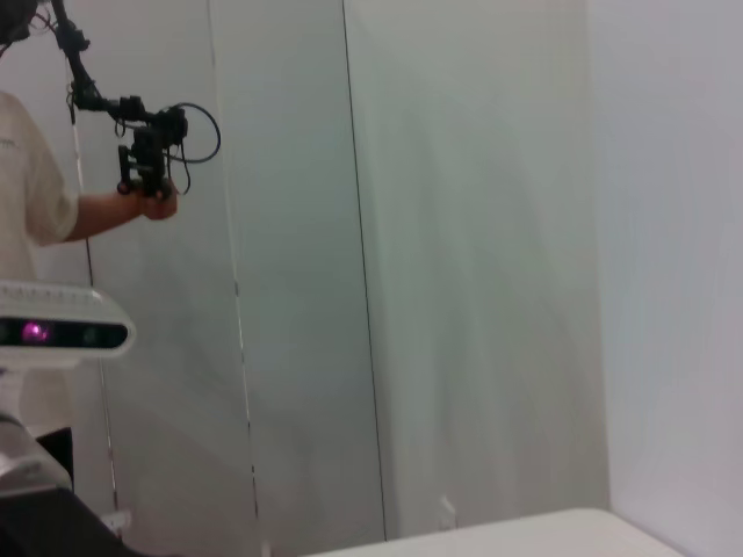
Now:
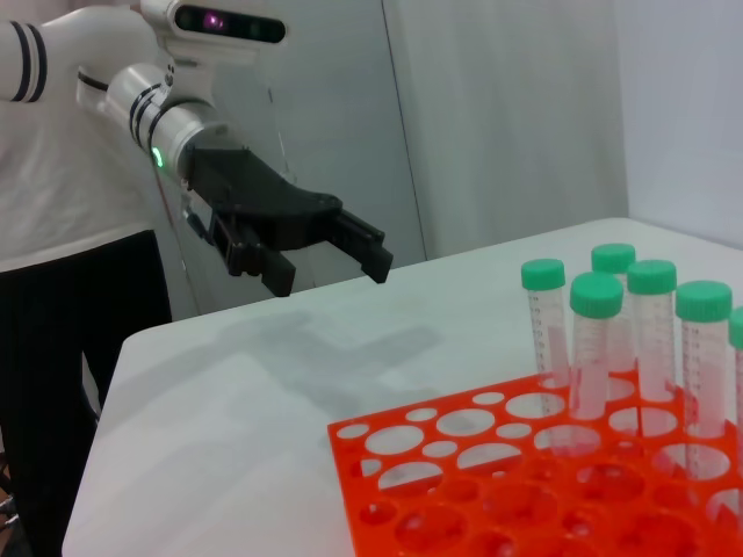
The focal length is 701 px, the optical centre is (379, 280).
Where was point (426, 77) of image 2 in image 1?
[396, 296]
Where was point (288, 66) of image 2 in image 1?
[257, 269]
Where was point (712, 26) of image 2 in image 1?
[716, 326]
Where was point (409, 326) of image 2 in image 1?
out of view
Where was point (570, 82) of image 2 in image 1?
[545, 332]
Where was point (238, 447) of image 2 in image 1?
out of view
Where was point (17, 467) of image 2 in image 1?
out of view
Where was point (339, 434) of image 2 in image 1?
out of view
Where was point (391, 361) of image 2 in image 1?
out of view
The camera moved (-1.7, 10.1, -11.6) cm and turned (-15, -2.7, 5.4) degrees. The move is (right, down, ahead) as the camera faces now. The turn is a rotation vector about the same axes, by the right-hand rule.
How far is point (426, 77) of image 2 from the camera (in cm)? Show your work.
Same point in image 1: (396, 296)
Lens distortion: small
With the camera's turn undone = (396, 296) rotated by (15, 2.7, -5.4) degrees = (423, 106)
Disparity in y = 106 - 77 = 29 px
Pixels from centre = 106 - 280 = -174 px
Depth = (focal length × move down - pixels from centre × move ahead) / disparity = (701 × 10.1 - (-174) × (-11.6)) / 29 = (7080.1 - 2018.4) / 29 = 5061.7 / 29 = 174.5 cm
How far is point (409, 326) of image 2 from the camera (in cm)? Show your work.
Same point in image 1: out of view, so can't triangulate
Depth ≈ 63.7 cm
